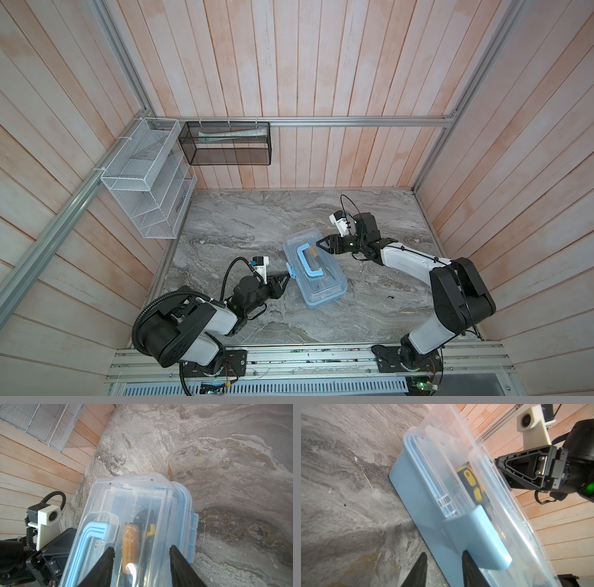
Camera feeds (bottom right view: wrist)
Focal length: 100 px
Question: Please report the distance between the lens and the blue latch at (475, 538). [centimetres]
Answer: Estimated at 8.1 cm.

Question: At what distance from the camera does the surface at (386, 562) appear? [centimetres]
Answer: 11.9 cm, roughly.

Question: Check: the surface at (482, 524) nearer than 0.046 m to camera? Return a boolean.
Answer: False

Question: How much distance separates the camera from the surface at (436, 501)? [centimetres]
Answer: 11.5 cm from the camera.

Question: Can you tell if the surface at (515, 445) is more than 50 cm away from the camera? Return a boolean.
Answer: True

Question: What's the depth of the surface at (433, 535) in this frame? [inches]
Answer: Around 5.7 in.

